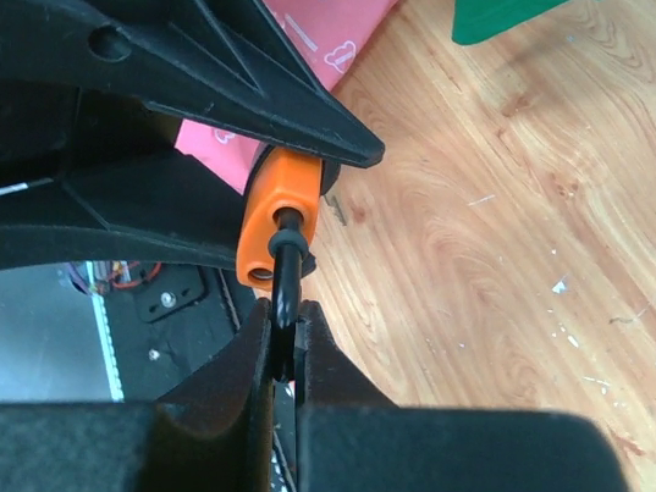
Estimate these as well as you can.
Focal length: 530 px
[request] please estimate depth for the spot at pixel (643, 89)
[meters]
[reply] 0.441m
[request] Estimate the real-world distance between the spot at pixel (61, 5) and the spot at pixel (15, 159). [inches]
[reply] 2.3in
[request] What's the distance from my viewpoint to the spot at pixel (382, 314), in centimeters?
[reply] 43.3cm
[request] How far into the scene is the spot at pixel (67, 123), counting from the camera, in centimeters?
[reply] 16.2cm
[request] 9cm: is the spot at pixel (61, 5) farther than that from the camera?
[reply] yes
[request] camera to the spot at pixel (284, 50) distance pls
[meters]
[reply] 0.166m
